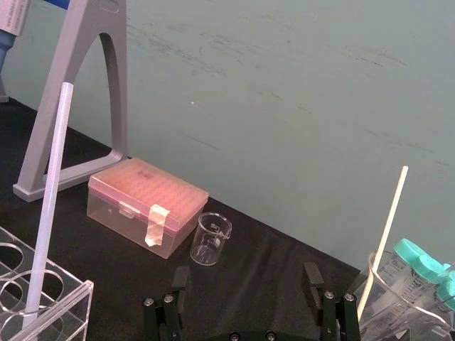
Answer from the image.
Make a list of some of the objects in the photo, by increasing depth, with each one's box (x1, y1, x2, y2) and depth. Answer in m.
- white plastic rod: [23, 82, 73, 328], 0.174 m
- small glass beaker: [353, 251, 454, 341], 0.249 m
- white plastic rod: [357, 166, 408, 321], 0.257 m
- gray pipette stand: [14, 0, 127, 202], 0.277 m
- pink pipette tip box: [87, 158, 208, 259], 0.292 m
- small glass beaker: [191, 212, 232, 266], 0.300 m
- gray pipette stand: [0, 75, 9, 103], 0.503 m

